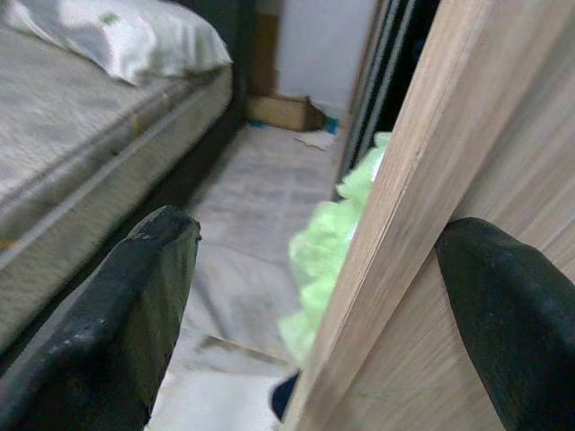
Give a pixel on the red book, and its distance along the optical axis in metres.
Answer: I don't see any red book in this image.
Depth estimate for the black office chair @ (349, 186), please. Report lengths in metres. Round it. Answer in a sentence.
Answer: I can't answer that: there isn't a black office chair in the photo.
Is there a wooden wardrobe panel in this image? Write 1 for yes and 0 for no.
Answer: 1
